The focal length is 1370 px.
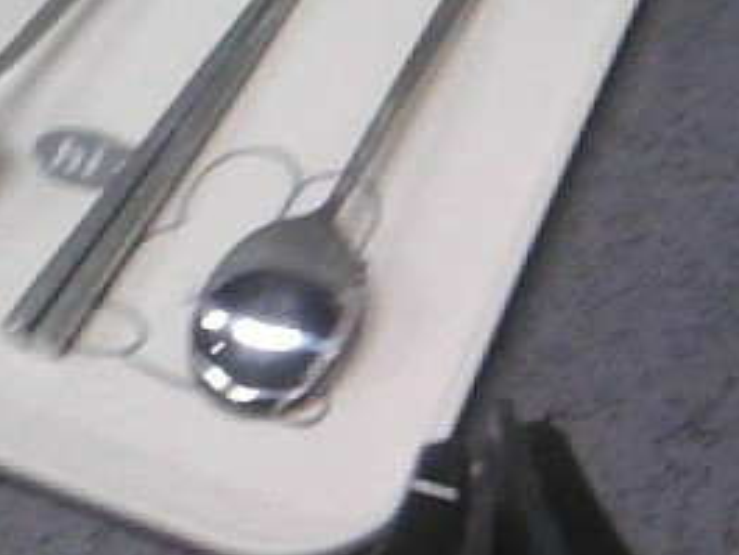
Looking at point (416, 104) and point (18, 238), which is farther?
point (416, 104)

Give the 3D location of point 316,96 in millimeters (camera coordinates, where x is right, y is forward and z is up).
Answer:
(-14, 372, 49)

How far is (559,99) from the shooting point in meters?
0.374

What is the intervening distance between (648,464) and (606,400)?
18 millimetres

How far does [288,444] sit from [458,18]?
0.146m

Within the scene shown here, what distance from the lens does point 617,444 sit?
1.022 ft

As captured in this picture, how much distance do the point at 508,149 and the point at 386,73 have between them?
0.139ft

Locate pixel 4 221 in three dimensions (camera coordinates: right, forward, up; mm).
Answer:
(-88, 343, 14)

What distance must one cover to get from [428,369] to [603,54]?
0.361 feet

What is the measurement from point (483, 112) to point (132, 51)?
0.098 metres

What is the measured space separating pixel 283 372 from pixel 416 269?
0.147 ft

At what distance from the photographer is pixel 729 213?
13.92 inches

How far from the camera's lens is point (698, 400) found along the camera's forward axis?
1.046 ft

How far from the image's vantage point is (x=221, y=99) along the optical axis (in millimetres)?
367

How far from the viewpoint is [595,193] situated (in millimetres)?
356

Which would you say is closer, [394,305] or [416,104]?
[394,305]

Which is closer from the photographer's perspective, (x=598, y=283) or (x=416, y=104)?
(x=598, y=283)

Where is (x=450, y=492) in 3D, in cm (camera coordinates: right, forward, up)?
(0.6, 10.2, -1.6)

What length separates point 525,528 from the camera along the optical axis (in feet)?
0.314

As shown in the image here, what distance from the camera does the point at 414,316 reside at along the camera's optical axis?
1.080 feet

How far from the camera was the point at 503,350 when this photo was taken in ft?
1.073
